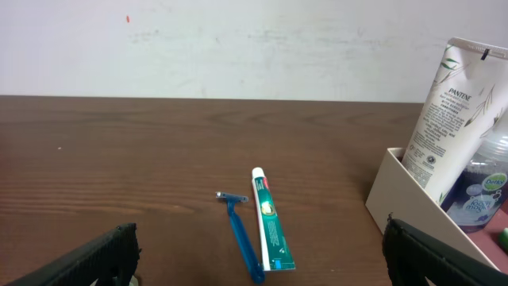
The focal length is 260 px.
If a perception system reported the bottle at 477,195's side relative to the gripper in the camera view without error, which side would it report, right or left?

right

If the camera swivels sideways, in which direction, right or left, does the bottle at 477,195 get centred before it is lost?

right

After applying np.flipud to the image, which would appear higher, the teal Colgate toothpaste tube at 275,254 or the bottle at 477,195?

the teal Colgate toothpaste tube

